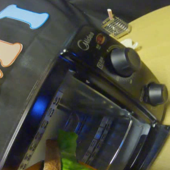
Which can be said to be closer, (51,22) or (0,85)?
(0,85)

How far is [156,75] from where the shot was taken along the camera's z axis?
0.263m

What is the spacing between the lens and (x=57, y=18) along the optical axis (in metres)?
0.627

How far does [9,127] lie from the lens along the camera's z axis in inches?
17.40

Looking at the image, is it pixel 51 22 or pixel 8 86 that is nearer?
pixel 8 86

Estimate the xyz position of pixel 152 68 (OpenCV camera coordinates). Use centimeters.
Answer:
(16.8, -5.4, 28.5)

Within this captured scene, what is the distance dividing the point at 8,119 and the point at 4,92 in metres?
0.134

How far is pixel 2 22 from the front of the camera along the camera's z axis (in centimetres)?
49.2

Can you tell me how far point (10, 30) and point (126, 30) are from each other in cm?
52.5

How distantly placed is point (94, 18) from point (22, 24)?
48.9 cm

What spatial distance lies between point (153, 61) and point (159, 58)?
21mm

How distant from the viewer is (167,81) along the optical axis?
0.748ft

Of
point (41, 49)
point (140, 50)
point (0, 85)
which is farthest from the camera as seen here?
point (41, 49)

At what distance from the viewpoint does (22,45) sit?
52.2 centimetres

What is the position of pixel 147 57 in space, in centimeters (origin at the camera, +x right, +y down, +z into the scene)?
(17.7, -9.6, 32.3)

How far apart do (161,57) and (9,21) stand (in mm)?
683

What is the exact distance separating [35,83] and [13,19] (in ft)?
1.444

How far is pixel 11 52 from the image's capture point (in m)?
0.495

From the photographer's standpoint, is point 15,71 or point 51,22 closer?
point 15,71

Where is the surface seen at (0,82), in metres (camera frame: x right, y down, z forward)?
(-0.345, -0.031, 0.454)

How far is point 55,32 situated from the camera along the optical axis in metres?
0.606

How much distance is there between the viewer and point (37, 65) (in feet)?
1.772

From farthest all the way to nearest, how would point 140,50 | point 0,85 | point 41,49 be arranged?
point 41,49
point 0,85
point 140,50
